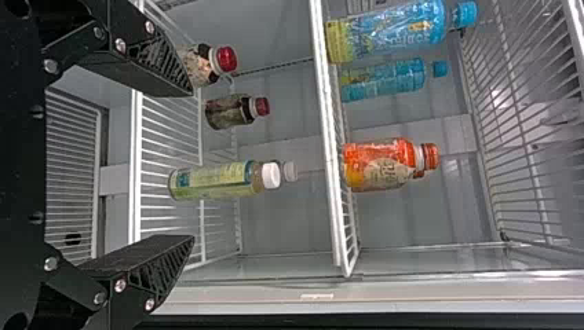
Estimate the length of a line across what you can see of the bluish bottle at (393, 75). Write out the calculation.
Real size ≈ 6.0 cm
Opposite edges: (391, 62), (397, 93)
Size in pixels = sqrt((397 - 391)^2 + (93 - 62)^2) = 32 px
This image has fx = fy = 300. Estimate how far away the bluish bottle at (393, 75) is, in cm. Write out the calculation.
Distance from the camera = focal length * real size / size in pixels = 300 * 6.0 / 32 = 56.2 cm
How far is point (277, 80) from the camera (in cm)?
77.5
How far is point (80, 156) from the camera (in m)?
0.83
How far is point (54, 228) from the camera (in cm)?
74.5
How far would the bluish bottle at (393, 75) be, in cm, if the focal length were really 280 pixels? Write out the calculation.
Distance from the camera = focal length * real size / size in pixels = 280 * 6.0 / 32 = 52.5 cm
